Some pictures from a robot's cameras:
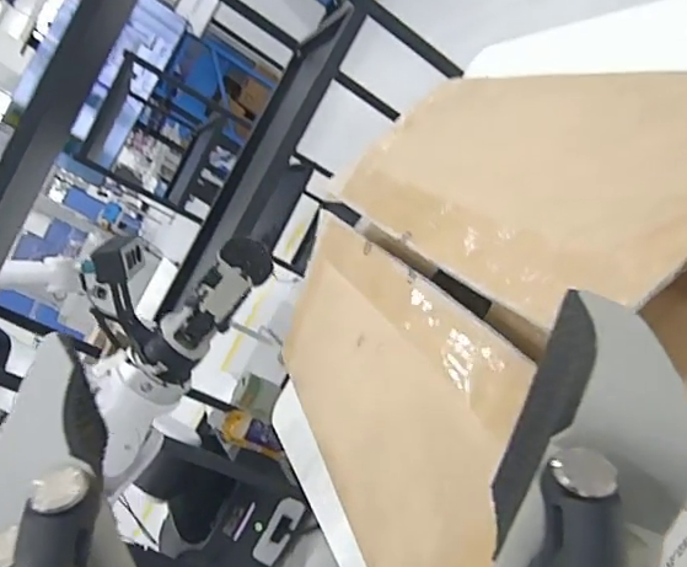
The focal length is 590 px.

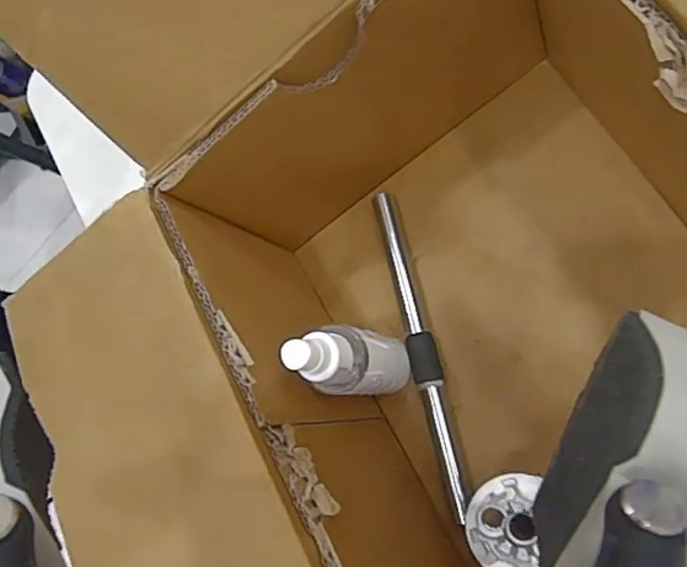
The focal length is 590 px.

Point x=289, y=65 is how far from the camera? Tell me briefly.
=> The depth is 30.2 centimeters.
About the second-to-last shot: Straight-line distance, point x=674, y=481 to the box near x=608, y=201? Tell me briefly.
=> ~16.2 centimeters
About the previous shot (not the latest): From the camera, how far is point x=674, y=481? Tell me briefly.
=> Estimated at 7.8 centimeters.
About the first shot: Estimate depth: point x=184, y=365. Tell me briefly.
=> 57.6 centimeters, roughly.
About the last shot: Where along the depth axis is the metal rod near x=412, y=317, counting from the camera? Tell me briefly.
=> About 39.8 centimeters from the camera.
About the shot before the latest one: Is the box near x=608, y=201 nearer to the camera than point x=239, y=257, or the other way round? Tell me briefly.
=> The box near x=608, y=201 is closer to the camera.
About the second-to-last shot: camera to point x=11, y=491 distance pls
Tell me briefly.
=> The depth is 8.2 centimeters.
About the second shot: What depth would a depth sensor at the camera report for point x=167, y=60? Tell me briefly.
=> That's 29.5 centimeters.
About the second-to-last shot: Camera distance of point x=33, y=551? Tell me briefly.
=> I'd estimate 7.2 centimeters.
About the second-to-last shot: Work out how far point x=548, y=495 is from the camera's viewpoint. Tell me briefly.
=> Approximately 7.7 centimeters.
